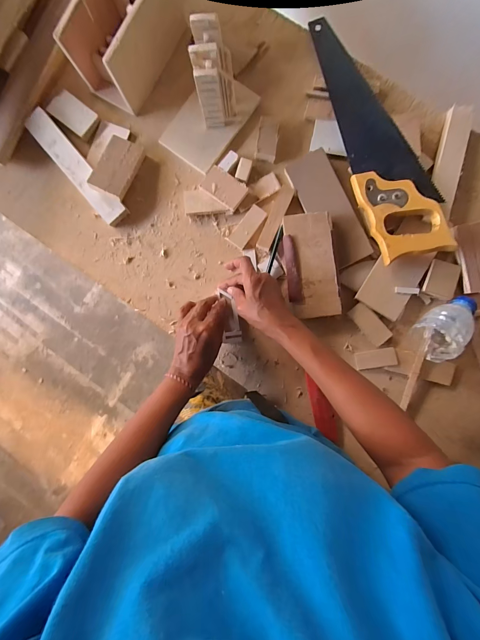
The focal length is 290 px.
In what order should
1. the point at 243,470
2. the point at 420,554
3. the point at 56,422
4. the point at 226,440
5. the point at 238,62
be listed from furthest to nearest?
the point at 56,422 > the point at 238,62 > the point at 226,440 > the point at 243,470 > the point at 420,554

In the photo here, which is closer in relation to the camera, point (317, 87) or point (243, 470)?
point (243, 470)

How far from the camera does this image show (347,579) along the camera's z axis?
174mm

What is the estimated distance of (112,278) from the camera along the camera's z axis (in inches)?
18.96

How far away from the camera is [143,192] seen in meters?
0.480

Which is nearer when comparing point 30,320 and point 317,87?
point 317,87

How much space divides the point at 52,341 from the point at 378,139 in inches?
59.20

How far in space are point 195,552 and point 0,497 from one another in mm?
1839

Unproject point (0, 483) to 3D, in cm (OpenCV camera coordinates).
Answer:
(-116.9, 79.9, 141.1)

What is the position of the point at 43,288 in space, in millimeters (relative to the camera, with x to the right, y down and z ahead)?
(-933, -150, 1374)

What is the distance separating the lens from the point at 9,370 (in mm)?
1393

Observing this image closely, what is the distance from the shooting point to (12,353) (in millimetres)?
1392

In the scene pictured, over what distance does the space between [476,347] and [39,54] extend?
2.769 feet

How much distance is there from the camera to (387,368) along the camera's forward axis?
0.444 metres

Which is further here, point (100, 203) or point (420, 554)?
point (100, 203)

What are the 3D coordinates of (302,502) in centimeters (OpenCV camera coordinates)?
(4.7, 13.9, 22.0)

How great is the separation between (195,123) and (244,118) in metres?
0.079

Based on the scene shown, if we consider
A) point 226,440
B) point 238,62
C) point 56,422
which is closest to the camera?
point 226,440

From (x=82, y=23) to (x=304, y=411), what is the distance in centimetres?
65.6

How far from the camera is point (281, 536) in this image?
7.88 inches

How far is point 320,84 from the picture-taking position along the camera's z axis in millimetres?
454

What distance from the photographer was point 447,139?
0.441 meters

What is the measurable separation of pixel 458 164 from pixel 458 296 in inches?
7.77
